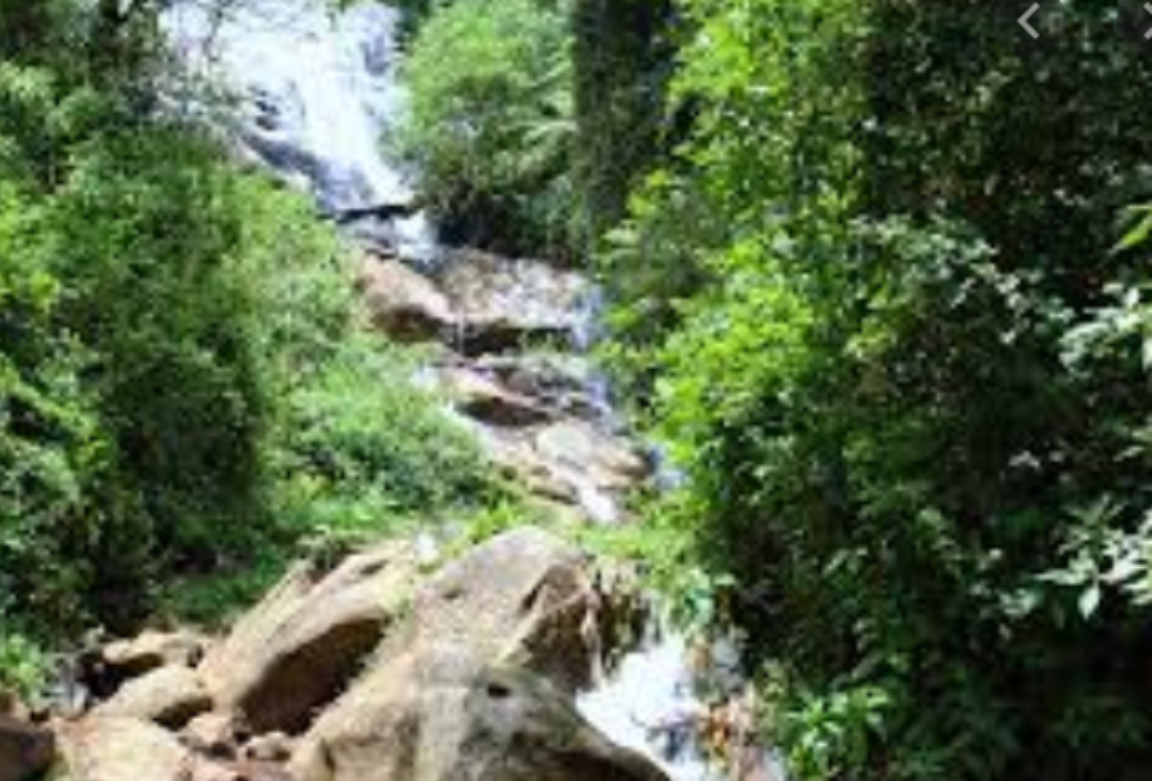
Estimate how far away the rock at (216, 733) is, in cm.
914.8
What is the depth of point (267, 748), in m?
9.141
